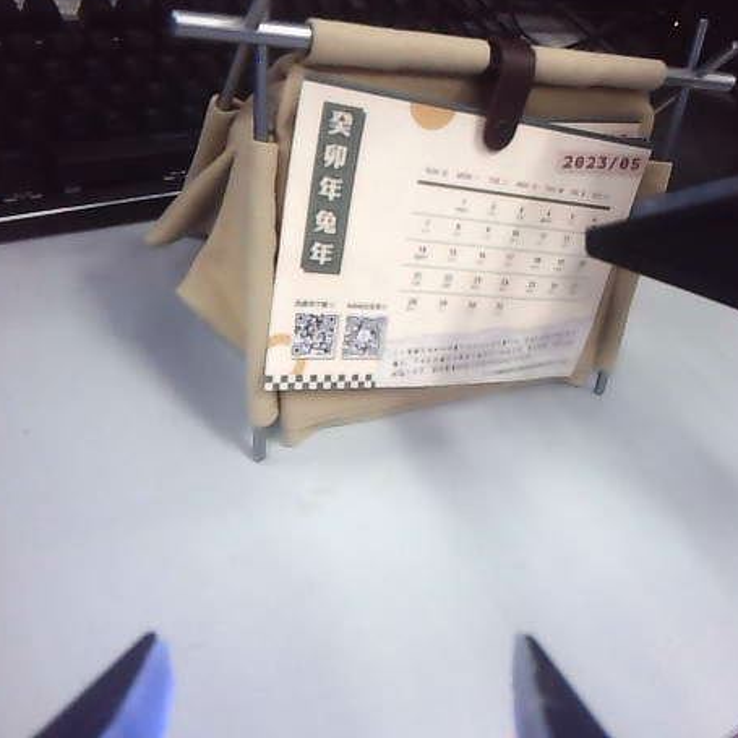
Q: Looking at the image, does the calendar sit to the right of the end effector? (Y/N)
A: Y.
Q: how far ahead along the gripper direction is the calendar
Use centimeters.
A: The calendar: 19.7 cm.
